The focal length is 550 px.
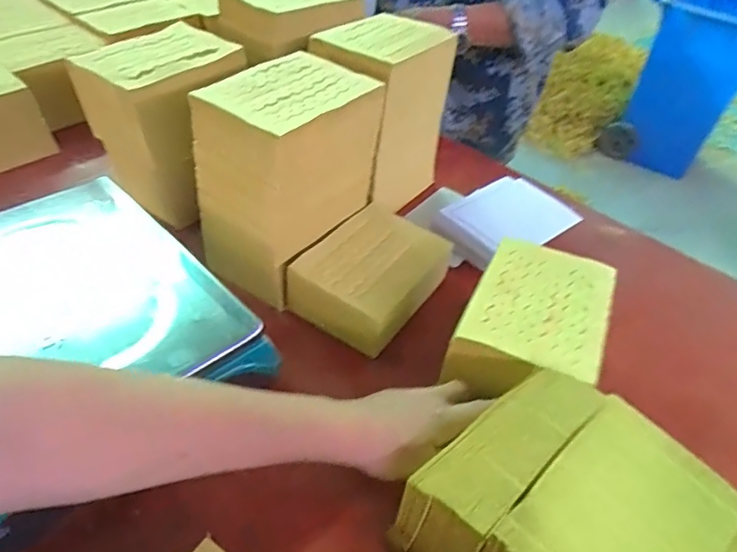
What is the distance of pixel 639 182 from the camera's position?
2488 millimetres

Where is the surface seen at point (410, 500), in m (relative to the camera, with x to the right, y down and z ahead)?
(0.029, 0.156, 0.380)

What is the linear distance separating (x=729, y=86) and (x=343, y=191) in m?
2.293

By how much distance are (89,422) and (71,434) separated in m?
0.011

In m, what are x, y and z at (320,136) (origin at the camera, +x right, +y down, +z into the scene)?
(-0.046, -0.132, 0.517)

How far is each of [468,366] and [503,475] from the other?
124 mm

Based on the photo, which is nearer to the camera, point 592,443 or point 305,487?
point 592,443

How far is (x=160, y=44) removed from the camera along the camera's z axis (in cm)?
64.5

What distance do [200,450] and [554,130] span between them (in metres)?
2.690

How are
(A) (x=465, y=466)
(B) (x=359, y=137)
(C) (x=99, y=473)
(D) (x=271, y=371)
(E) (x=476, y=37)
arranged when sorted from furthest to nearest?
(E) (x=476, y=37), (B) (x=359, y=137), (D) (x=271, y=371), (A) (x=465, y=466), (C) (x=99, y=473)

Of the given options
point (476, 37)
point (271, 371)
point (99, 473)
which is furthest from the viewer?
point (476, 37)

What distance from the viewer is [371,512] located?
0.451 m

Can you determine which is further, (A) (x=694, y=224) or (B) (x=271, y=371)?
(A) (x=694, y=224)

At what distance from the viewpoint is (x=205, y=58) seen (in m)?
0.641

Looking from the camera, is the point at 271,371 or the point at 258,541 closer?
the point at 258,541

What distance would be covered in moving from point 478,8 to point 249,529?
32.87 inches

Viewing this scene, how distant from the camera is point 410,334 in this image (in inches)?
24.28

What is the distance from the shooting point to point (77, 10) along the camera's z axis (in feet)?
3.079

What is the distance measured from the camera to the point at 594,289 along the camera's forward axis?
52.5 centimetres

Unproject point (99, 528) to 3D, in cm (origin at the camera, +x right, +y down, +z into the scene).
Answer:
(-20.6, 19.4, 41.9)

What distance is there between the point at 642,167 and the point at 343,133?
2.363 meters

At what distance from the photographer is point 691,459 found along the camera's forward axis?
1.292 feet

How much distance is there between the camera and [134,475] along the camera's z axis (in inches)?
13.22
